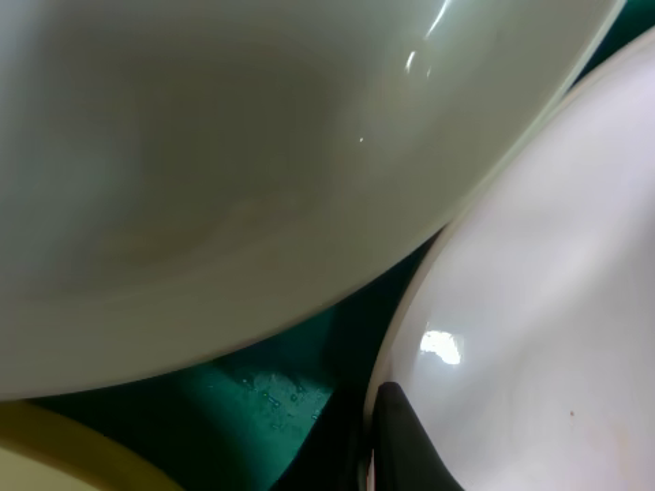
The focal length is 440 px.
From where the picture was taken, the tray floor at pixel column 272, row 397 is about 101 mm away.
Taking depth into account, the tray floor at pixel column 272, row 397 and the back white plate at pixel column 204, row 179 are 51 mm apart.
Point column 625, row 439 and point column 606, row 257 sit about 59 mm from each other.
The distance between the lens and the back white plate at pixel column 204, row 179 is 85 mm.
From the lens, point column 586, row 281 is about 100 mm away.
